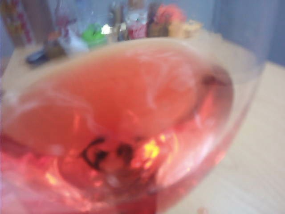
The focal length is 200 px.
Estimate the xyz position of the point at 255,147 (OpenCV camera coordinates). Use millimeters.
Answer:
(196, 73, 361)

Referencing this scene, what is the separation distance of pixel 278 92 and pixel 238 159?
0.265m

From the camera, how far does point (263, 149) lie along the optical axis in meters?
0.356

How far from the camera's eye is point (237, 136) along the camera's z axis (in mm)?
388

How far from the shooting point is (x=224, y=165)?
334mm

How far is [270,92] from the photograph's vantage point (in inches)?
20.03

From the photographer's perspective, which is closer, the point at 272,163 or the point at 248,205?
the point at 248,205

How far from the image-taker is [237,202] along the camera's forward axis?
280 mm

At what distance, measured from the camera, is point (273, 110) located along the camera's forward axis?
0.446 m

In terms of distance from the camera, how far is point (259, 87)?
0.530m

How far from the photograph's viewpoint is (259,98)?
1.602 ft

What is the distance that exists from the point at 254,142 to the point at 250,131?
32mm

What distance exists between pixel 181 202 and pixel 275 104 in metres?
0.332

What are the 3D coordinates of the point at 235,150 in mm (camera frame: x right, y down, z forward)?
(159, 79, 359)

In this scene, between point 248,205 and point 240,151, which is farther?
point 240,151
